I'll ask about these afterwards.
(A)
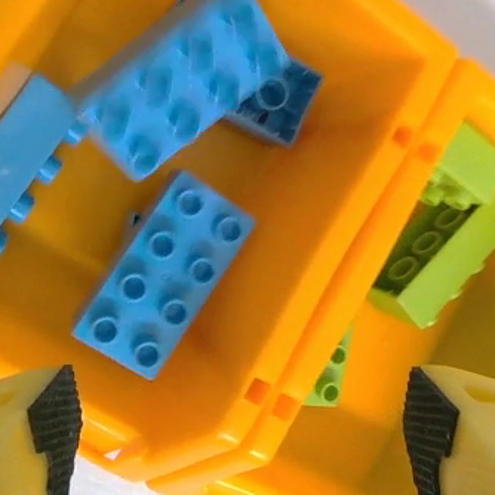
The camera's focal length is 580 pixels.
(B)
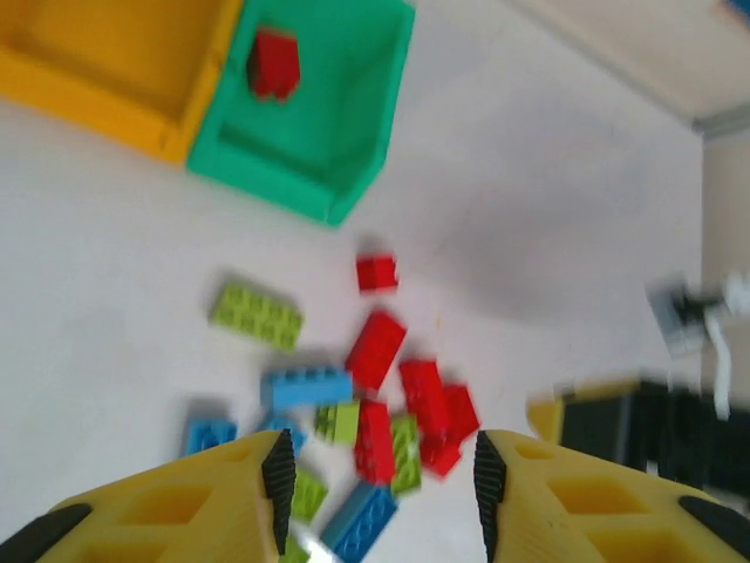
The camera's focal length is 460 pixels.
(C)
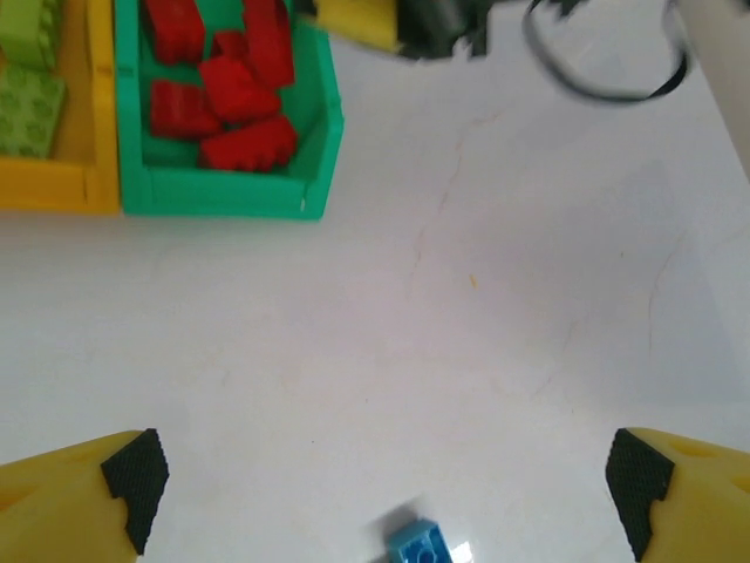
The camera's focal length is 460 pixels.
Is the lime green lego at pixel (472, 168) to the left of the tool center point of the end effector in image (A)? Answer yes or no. no
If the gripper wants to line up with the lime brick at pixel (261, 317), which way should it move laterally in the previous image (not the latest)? left
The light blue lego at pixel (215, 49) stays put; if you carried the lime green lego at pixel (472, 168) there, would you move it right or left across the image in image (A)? left
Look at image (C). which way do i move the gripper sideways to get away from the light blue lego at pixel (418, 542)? left
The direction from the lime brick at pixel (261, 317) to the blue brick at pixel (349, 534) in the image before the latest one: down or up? down
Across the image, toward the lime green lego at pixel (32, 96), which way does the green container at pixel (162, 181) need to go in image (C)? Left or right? left
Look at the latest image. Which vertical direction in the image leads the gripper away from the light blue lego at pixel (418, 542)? up
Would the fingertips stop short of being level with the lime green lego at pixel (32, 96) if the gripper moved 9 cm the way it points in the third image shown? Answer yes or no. yes
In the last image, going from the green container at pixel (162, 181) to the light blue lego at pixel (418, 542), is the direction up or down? down
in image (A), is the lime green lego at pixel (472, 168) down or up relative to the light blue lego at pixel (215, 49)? down
